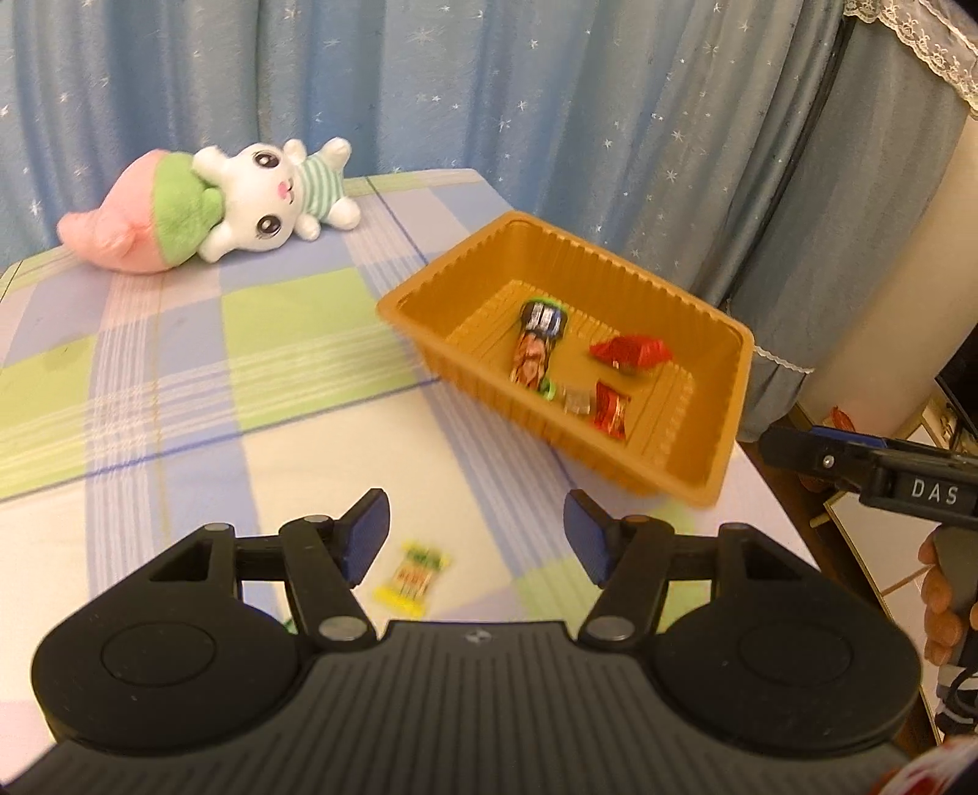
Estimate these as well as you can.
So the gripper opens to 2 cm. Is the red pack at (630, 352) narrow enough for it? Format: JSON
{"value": false}
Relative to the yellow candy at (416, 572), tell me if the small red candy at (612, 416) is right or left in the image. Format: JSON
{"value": "right"}
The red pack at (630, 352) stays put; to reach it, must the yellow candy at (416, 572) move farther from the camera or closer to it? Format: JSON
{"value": "farther"}
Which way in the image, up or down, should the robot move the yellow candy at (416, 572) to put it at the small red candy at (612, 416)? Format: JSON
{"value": "up"}
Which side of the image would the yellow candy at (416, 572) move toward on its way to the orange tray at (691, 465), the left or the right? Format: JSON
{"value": "right"}
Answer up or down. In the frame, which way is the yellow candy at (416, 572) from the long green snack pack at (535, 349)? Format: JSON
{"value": "down"}
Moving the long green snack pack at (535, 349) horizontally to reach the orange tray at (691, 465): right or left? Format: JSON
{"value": "right"}
